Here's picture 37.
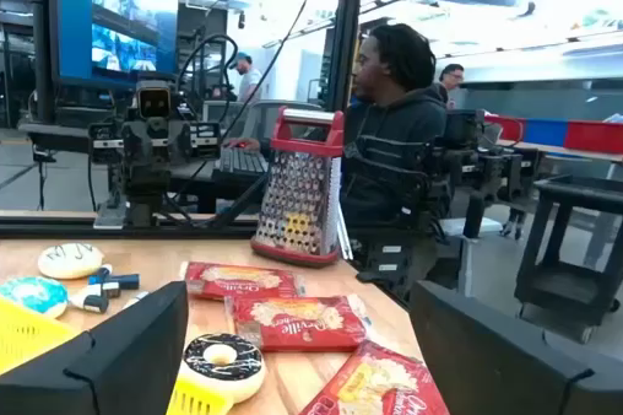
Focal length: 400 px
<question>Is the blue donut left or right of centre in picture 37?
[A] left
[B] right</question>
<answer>[A]</answer>
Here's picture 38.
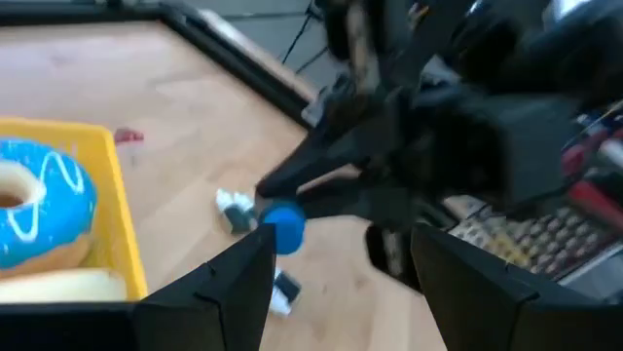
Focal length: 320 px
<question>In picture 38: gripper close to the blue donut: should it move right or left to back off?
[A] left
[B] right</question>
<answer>[B]</answer>
